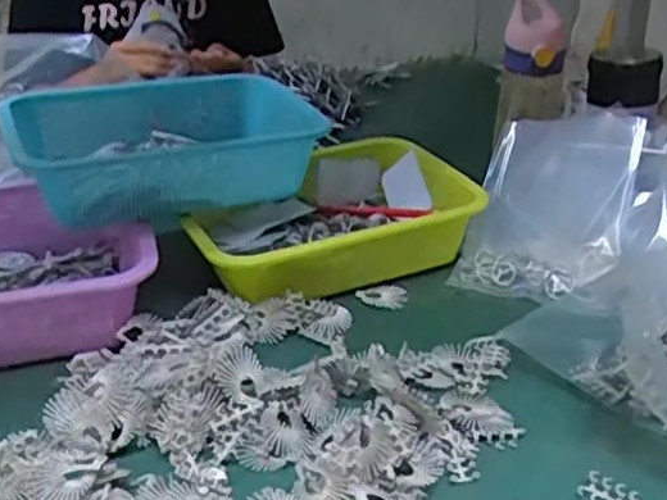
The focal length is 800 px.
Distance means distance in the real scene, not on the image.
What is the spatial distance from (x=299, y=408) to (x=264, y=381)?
0.043m

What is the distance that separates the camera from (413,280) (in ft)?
2.383

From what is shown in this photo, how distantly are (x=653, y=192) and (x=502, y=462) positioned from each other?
1.077 ft

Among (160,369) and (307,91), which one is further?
(307,91)

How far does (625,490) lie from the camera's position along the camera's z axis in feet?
1.616

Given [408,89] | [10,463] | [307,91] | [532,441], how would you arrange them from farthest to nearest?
[408,89] → [307,91] → [532,441] → [10,463]

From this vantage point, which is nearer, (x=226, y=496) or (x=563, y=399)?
(x=226, y=496)

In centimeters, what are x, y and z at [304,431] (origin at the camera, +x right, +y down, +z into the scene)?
(-1.9, 12.3, 54.2)

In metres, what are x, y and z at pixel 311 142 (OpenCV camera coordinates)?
(-0.019, -0.091, 0.682)

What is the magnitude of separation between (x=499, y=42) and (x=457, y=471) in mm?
1669

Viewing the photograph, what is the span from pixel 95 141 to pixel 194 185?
0.140m

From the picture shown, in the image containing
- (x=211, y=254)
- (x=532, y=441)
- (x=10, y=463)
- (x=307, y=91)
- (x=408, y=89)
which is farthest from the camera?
(x=408, y=89)

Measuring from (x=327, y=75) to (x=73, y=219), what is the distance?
0.541m

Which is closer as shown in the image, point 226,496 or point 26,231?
point 226,496

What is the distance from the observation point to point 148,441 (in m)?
0.539

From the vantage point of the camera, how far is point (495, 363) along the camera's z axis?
613 mm

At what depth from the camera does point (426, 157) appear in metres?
0.812

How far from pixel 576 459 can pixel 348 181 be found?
0.395m

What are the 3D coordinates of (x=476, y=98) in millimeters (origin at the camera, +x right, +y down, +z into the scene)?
(215, -229, 1196)

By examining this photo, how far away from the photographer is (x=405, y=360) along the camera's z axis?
60.5cm

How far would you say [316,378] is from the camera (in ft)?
1.822

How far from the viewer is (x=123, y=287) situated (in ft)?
2.021

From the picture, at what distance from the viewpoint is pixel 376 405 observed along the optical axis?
54.4cm
